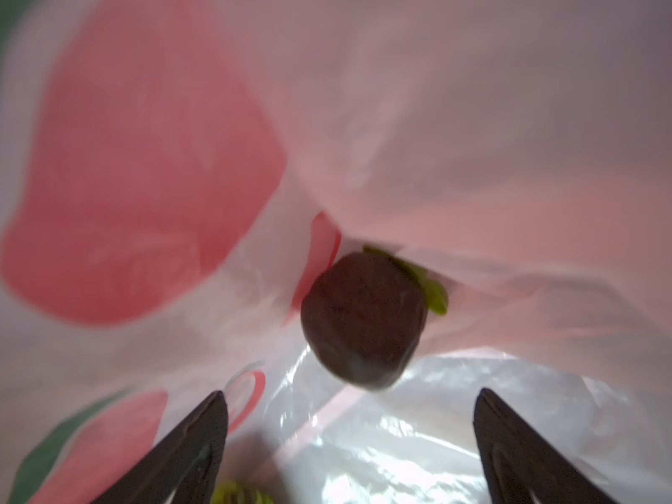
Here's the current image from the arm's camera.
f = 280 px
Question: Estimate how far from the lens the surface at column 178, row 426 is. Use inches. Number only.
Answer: 3

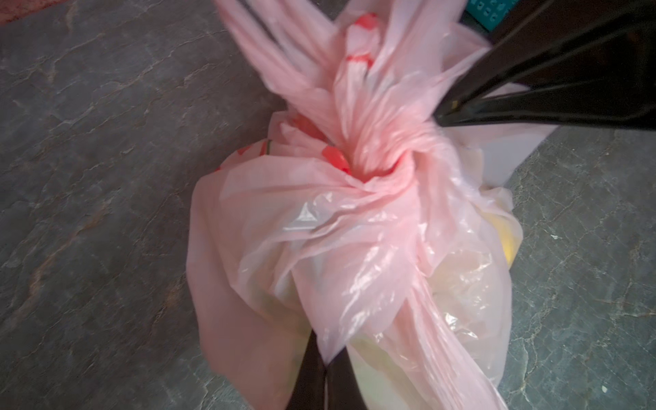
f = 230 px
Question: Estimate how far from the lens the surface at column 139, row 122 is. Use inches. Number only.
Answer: 9

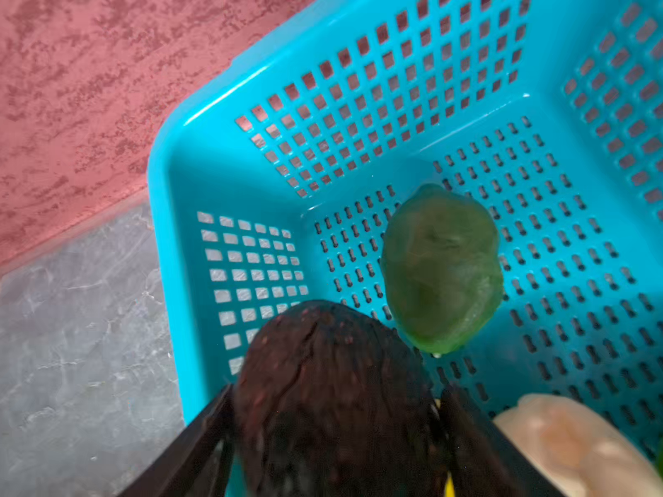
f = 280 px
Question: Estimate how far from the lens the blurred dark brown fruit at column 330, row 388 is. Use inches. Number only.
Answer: 3

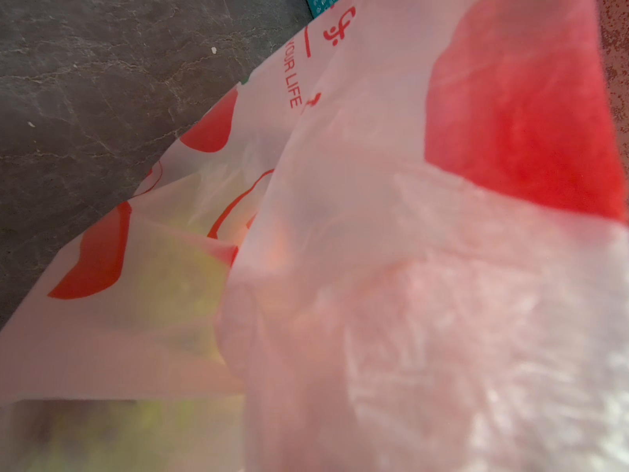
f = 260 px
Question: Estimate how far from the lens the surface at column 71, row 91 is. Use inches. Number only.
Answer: 8

